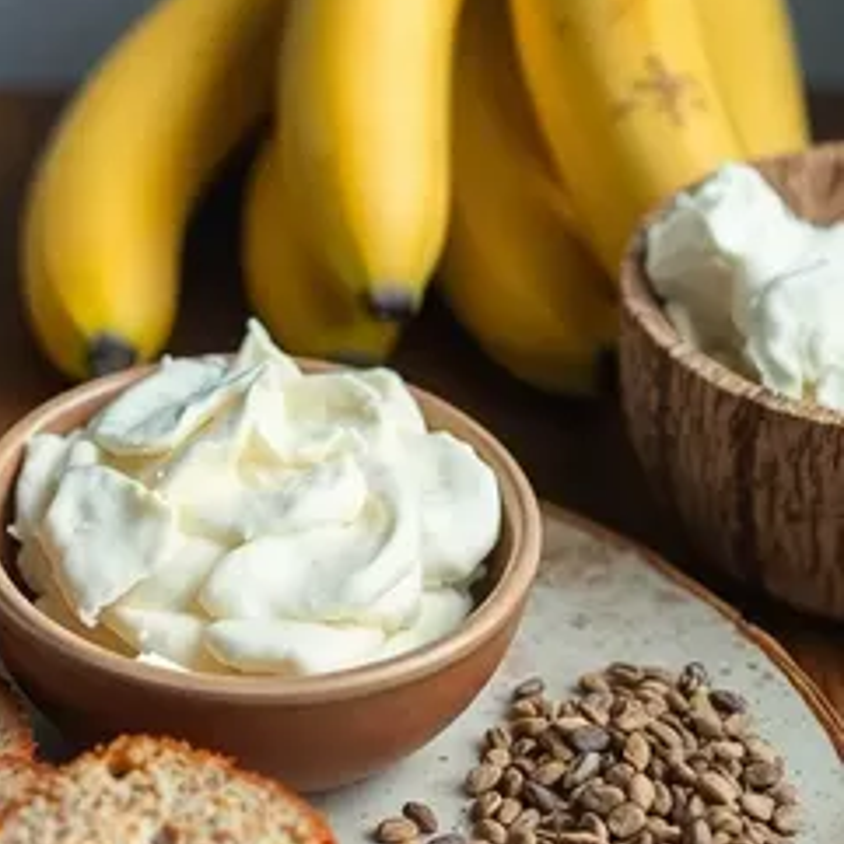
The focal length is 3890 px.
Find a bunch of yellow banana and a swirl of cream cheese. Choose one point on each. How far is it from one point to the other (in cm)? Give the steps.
Bunch of yellow banana: at (436, 78), depth ≈ 95.7 cm
Swirl of cream cheese: at (257, 520), depth ≈ 79.7 cm
Difference in the image plane ≈ 11.6 cm
Depth difference = 95.7 - 79.7 = 16.0 cm
Total distance = sqrt(difference in the image plane^2 + depth difference^2) = sqrt(11.6^2 + 16.0^2) = 19.8 cm
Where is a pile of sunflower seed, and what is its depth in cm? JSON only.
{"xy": [611, 817], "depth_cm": 79.5}
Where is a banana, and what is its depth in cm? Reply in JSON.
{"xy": [407, 8], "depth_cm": 95.5}
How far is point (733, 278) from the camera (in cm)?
87.2
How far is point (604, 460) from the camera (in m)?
0.95
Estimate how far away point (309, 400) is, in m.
0.84
